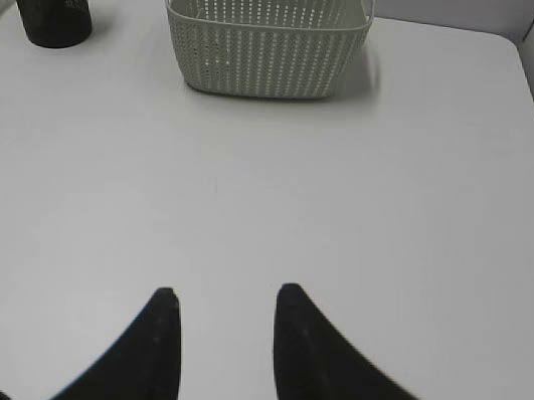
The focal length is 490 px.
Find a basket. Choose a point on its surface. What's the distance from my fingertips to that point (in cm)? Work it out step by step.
Where the fingertips would meet: pixel (230, 326), depth ≈ 12.1 cm
Basket: pixel (286, 49), depth ≈ 48.3 cm
Forward = object depth - fingertip depth = 48.3 - 12.1 = 36.2 cm
Right of the fingertips ≈ 5.1 cm
Down from the fingertips ≈ -19.4 cm
Distance = √(forward² + right² + down²) = √(36.2² + 5.1² + (-19.4)²) = 41.4 cm
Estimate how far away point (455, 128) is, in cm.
52.7
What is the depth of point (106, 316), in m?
0.373
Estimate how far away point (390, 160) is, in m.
0.492
